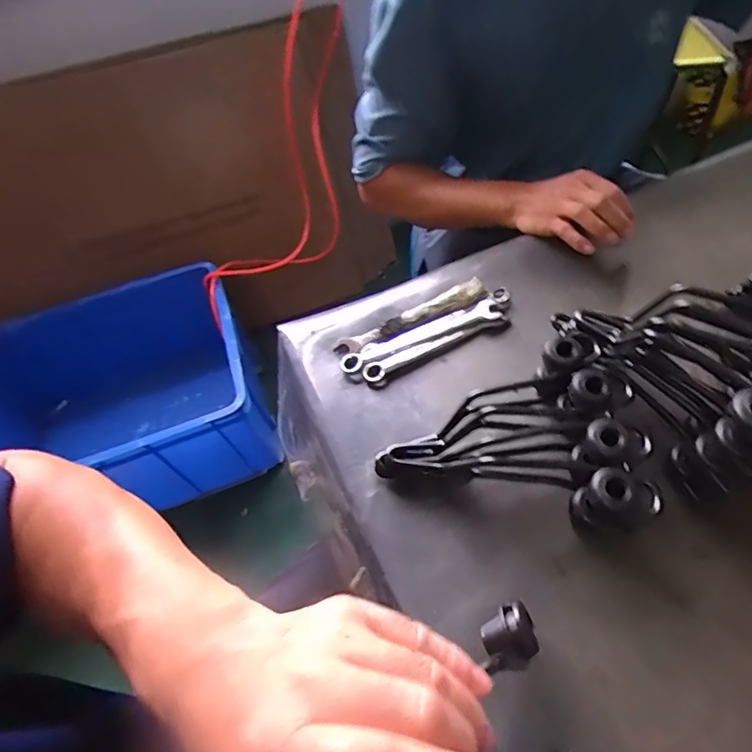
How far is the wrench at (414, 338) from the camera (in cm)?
48.9
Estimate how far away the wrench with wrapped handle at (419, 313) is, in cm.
50.1
